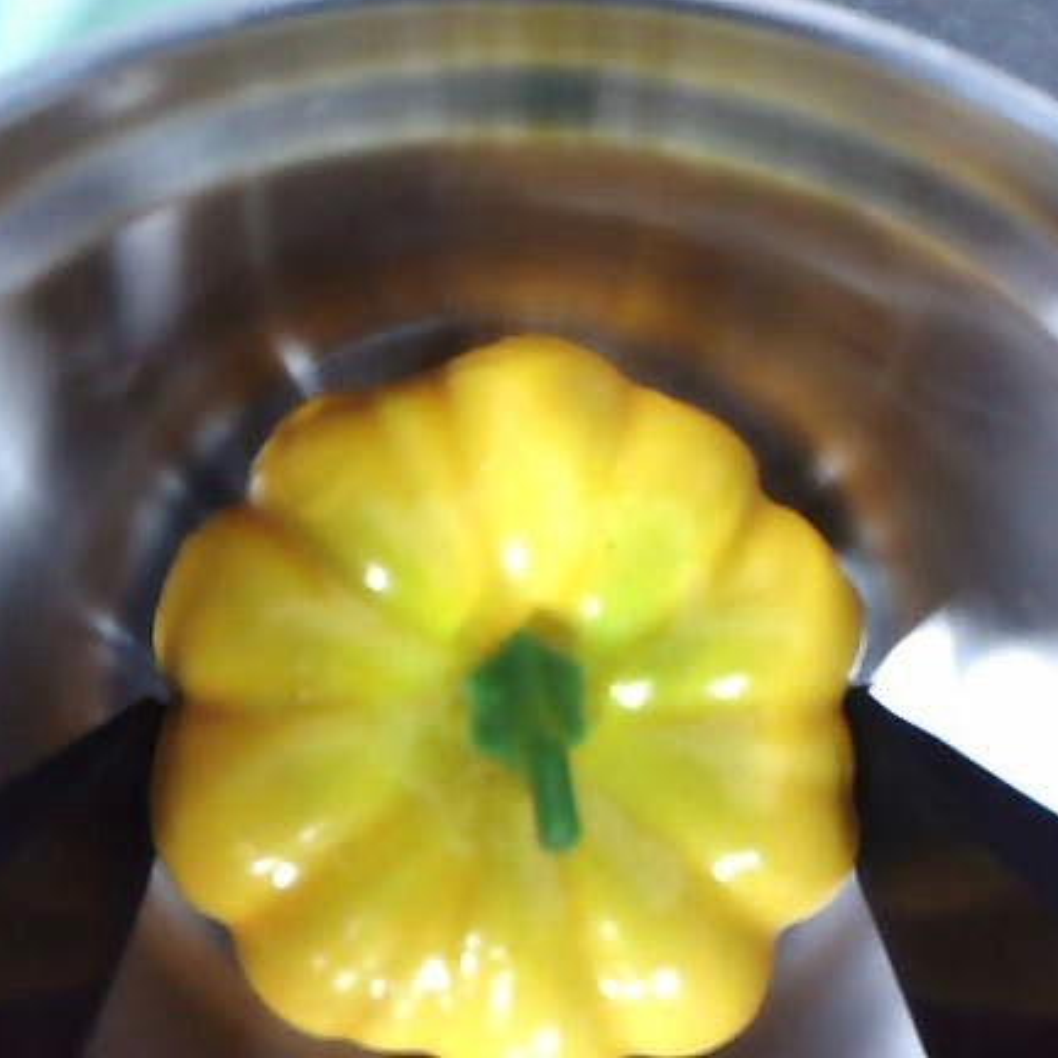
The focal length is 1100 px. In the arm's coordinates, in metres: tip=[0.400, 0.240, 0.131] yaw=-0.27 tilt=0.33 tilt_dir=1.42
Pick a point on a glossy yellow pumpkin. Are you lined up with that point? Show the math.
Glossy yellow pumpkin: at (510, 686)
Spot straight below the gripper: (508, 731)
Error right in the picture ≈ 0.001 m
Error up in the picture ≈ 0.012 m
Picture right, in the arm's axes = (cos(yaw), sin(yaw)) = (cos(-0.27), sin(-0.27)) = (0.964, -0.267)
Picture up, in the arm's axes = (-sin(yaw), cos(yaw)) = (0.267, 0.964)
Move = error right * picture right + error up * picture up = 0.001 * (0.964, -0.267) + 0.012 * (0.267, 0.964) = (0.004, 0.011) m
Goal = tip + move = (0.400, 0.240) + (0.004, 0.011) = (0.404, 0.251) m
Distance to move = sqrt(0.004^2 + 0.011^2) = 0.012 m
Lined up (within 0.02 m)? 0.012 < 0.02, so yes
